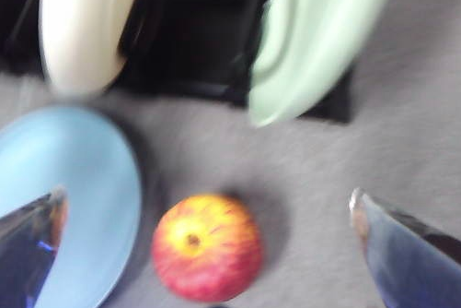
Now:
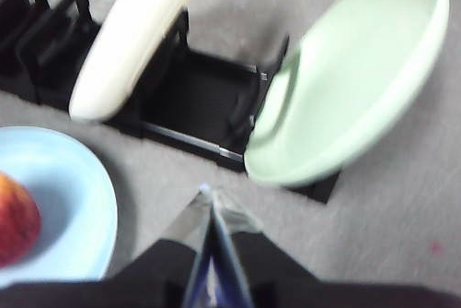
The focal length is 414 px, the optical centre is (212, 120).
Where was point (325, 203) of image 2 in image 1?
[347, 123]
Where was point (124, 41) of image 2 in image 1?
[70, 19]
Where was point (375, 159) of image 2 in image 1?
[403, 61]
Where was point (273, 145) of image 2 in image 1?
[281, 71]
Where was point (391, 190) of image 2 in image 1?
[424, 94]
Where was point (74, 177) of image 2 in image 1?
[99, 147]
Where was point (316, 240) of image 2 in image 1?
[340, 165]
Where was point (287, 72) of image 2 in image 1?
out of view
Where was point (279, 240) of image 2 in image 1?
[301, 172]
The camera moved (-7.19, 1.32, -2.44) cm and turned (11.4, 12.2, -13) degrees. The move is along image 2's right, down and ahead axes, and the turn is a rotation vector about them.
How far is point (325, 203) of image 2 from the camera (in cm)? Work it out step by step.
Match in image 1: (347, 123)
Lens distortion: small
Without the rotation = (347, 123) rotated by (-11.4, -12.2, 13) degrees = (244, 224)
Parallax in x = 244 - 325 = -81 px
Pixels from centre = 244 - 212 = 32 px
Depth = (focal length * move right - pixels from centre * move ahead) / parallax = (414 * (-7.19) - 32 * (-2.44)) / (-81) = (-2976.66 - (-78.08)) / (-81) = -2898.58 / (-81) = 35.8 cm
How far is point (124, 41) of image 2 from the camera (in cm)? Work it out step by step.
Match in image 1: (70, 19)
Lens distortion: small
Without the rotation = (70, 19) rotated by (-11.4, -12.2, 13) degrees = (-10, 56)
Parallax in x = -10 - 124 = -134 px
Pixels from centre = -10 - 212 = -222 px
Depth = (focal length * move right - pixels from centre * move ahead) / parallax = (414 * (-7.19) - (-222) * (-2.44)) / (-134) = (-2976.66 - 541.68) / (-134) = -3518.34 / (-134) = 26.3 cm
